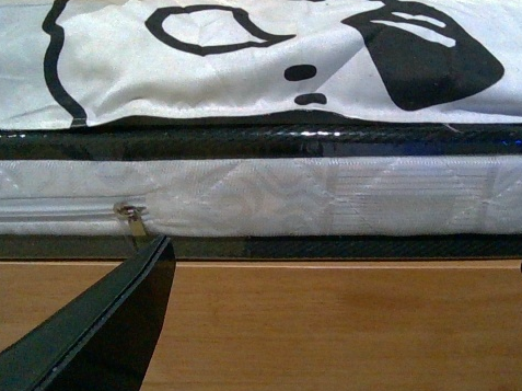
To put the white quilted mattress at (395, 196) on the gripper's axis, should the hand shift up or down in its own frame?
Down

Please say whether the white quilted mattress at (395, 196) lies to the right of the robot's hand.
Yes

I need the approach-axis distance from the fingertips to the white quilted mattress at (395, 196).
Roughly 4.5 inches

